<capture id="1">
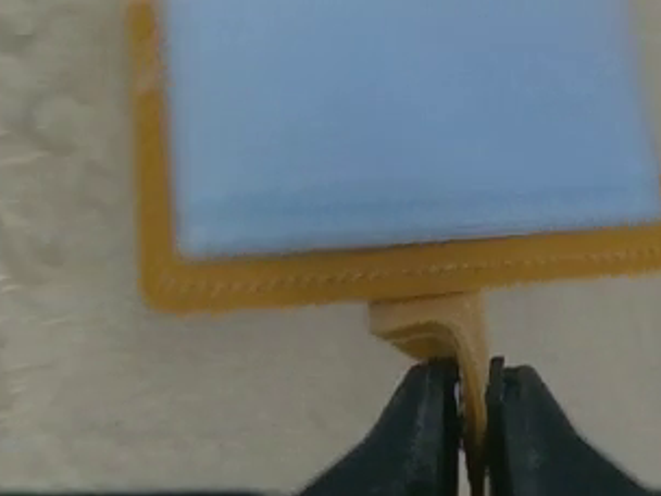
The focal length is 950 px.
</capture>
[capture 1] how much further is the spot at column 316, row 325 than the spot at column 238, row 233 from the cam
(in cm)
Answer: 10.6 centimetres.
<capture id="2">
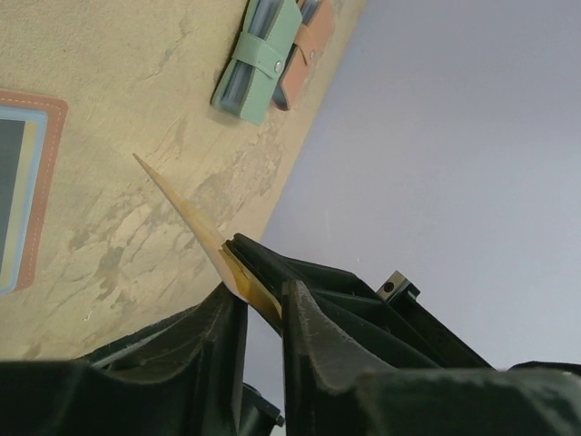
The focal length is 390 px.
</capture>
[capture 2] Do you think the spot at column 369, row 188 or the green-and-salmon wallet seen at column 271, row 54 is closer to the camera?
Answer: The green-and-salmon wallet seen at column 271, row 54.
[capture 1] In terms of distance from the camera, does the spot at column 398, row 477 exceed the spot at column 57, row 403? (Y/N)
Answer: N.
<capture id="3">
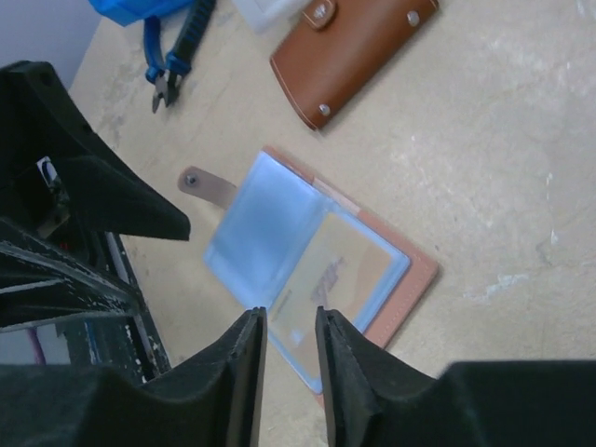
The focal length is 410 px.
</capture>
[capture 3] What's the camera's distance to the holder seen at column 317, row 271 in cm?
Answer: 24.6 centimetres.
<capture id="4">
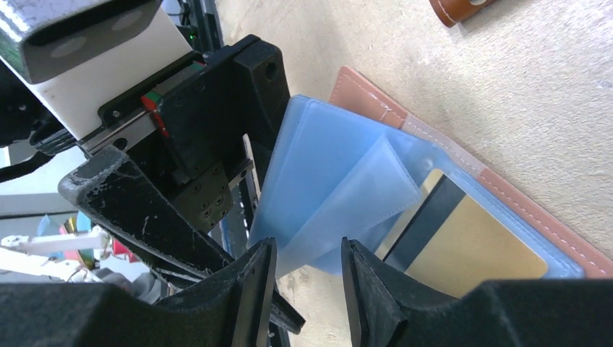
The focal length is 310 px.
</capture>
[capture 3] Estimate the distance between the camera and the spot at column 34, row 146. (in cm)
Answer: 22.3 centimetres.
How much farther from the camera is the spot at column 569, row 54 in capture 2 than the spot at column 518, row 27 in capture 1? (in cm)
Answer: 50.2 centimetres.
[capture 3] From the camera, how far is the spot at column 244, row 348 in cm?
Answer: 9.8 centimetres.
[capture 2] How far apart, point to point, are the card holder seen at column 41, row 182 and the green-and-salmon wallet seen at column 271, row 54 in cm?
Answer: 20.7 centimetres.
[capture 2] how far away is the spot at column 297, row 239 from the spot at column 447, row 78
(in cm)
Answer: 38.3 centimetres.
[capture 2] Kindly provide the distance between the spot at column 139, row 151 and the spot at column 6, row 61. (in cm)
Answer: 11.0 centimetres.
